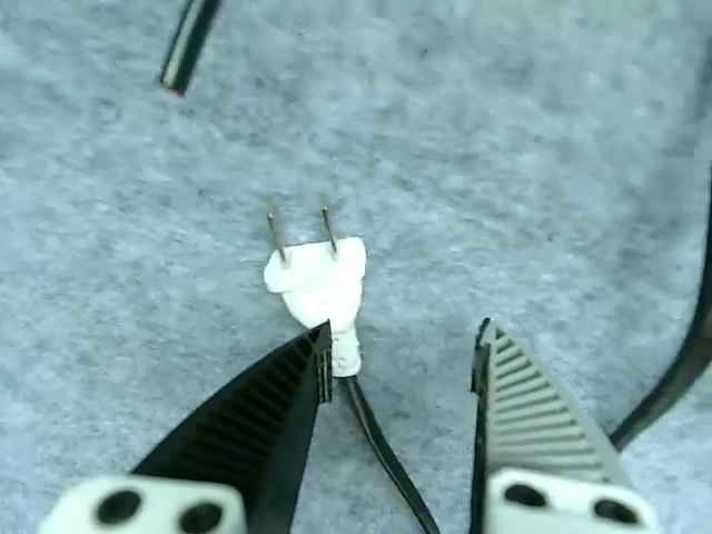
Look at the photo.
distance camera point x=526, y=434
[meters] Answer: 0.089
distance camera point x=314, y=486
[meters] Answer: 0.180
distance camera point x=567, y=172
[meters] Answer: 0.122
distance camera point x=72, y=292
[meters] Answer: 0.141
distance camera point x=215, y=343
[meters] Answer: 0.148
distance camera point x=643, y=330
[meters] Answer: 0.143
